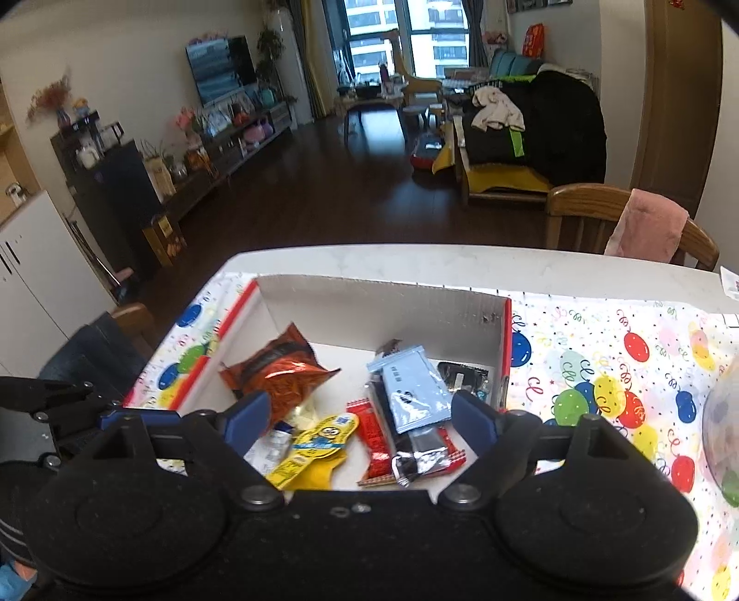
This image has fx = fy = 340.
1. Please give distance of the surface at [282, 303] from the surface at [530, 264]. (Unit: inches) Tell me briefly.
14.5 in
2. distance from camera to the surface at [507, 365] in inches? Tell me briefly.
9.8 in.
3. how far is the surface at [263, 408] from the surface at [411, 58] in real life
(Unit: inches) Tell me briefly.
Around 193.5 in, point to point.
